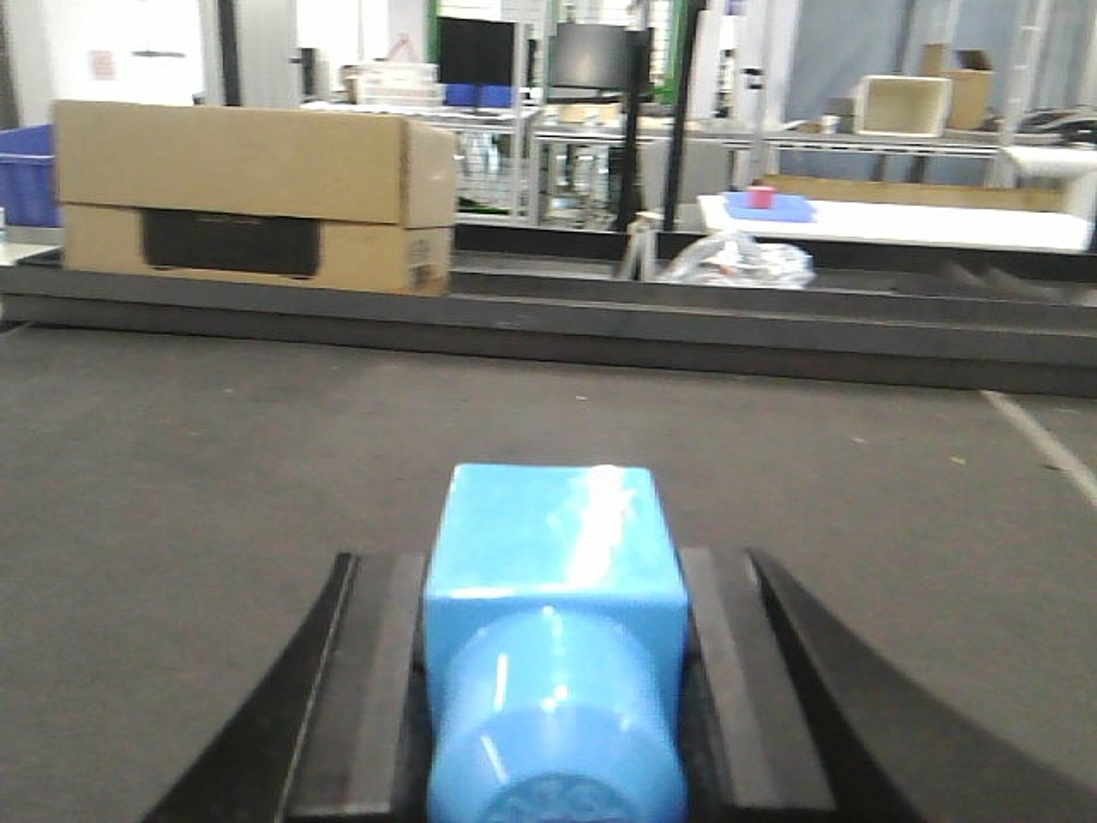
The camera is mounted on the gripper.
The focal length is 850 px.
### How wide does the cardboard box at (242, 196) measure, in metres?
0.217 m

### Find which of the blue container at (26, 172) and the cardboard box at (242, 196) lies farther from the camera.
the blue container

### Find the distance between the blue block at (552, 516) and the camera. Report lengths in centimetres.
11.2 cm

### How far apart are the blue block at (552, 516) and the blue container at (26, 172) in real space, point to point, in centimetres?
192.8 cm

